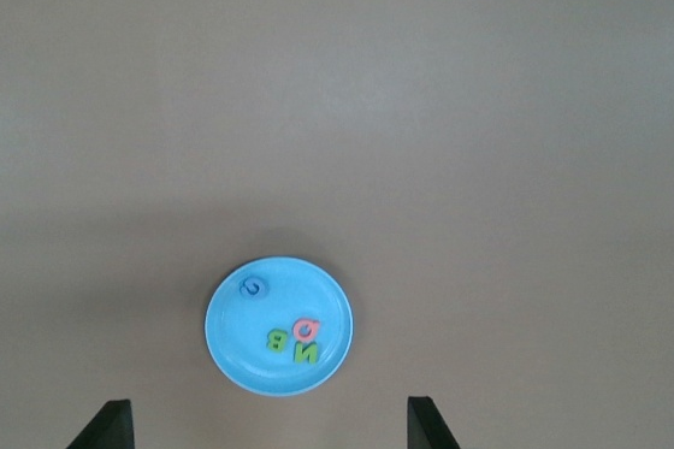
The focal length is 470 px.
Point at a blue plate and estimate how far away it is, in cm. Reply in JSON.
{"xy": [278, 322], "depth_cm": 64.5}
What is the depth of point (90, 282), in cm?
62.6
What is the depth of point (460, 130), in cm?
60.6
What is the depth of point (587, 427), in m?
0.70
